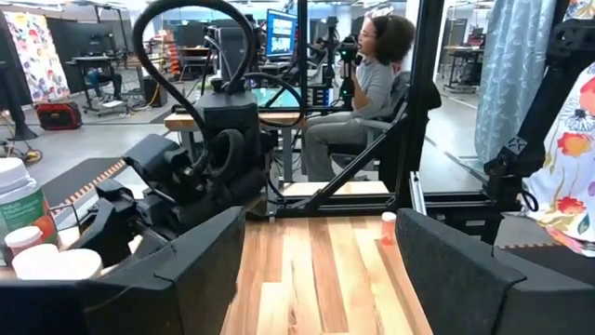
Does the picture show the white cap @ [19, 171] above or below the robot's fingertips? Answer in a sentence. The white cap @ [19, 171] appears above the robot's fingertips in the picture.
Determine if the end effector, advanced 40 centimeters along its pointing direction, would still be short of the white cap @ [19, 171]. no
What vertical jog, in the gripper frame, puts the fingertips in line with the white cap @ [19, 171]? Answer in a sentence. In the tool frame, the vertical correction needed to align with the white cap @ [19, 171] is 6.1 centimeters down.
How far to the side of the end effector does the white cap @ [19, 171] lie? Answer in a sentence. The horizontal offset in the image from the tool tip to the white cap @ [19, 171] is 32.5 centimeters left.
